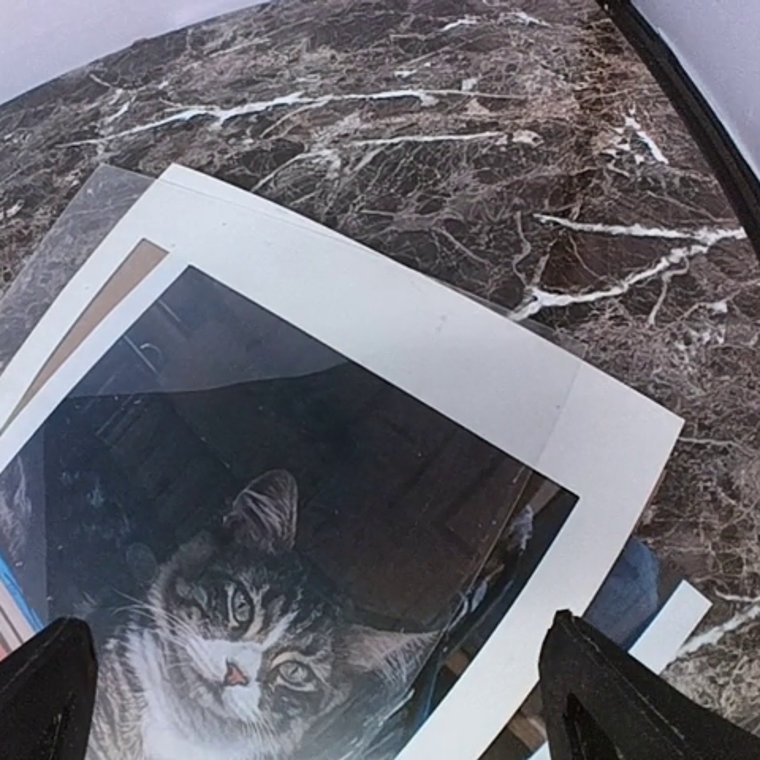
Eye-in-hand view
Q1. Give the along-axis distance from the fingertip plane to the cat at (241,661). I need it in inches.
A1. approx. 2.6 in

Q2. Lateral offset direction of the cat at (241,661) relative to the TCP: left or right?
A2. left

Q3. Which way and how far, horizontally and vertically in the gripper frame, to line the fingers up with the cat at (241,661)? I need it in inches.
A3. left by 1.2 in, down by 3.9 in

